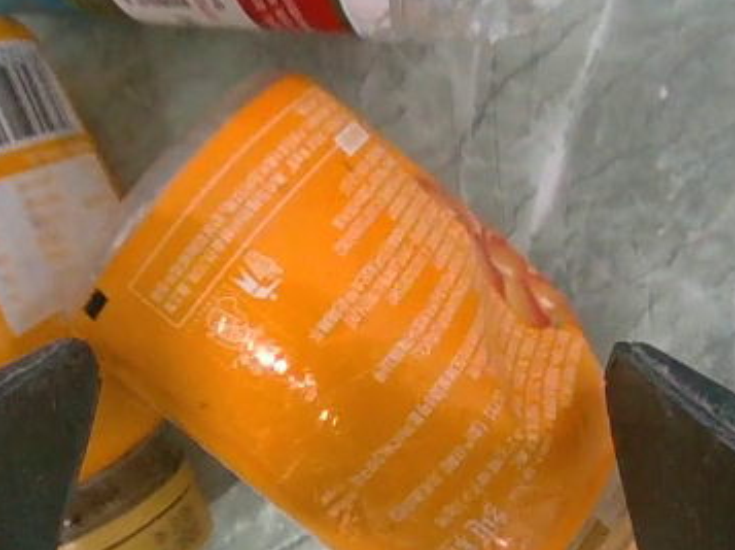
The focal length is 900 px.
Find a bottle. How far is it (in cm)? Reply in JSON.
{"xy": [316, 312], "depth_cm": 13.3}
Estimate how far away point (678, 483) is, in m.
0.114
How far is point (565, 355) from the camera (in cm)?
14.8
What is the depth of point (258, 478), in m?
0.140
